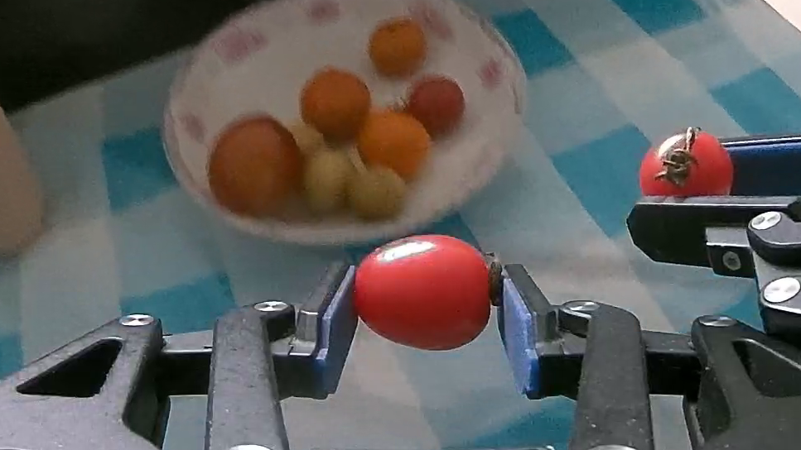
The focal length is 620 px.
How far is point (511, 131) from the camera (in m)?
0.283
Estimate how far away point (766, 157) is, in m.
0.157
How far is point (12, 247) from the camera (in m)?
0.262
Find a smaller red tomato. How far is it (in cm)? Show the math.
Location: (423, 288)
Edges: (422, 235), (422, 348)
Span in the image = 348 - 235 = 113 px
True span: about 2.7 cm
Depth = focal length * true span / span in the image = 620 * 2.7 / 113 = 14.8 cm
